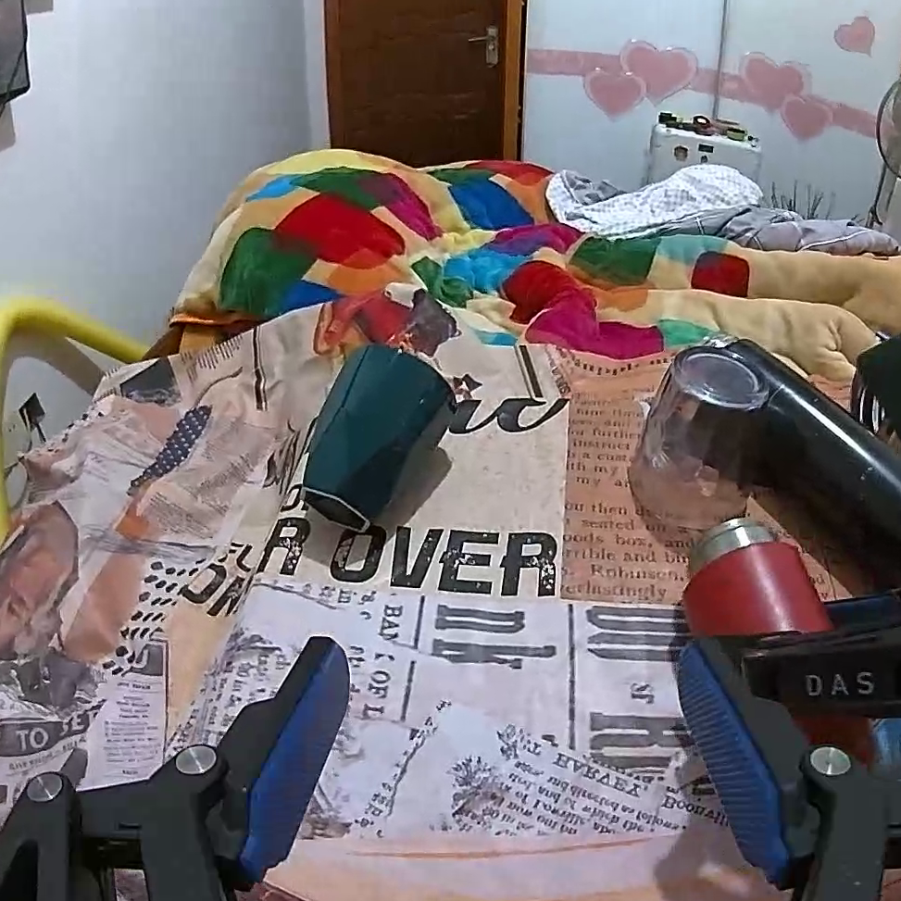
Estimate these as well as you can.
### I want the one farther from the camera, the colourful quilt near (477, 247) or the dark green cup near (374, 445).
colourful quilt

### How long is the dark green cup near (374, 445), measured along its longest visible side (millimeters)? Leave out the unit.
97

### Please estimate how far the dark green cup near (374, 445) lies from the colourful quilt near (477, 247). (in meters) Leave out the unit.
0.655

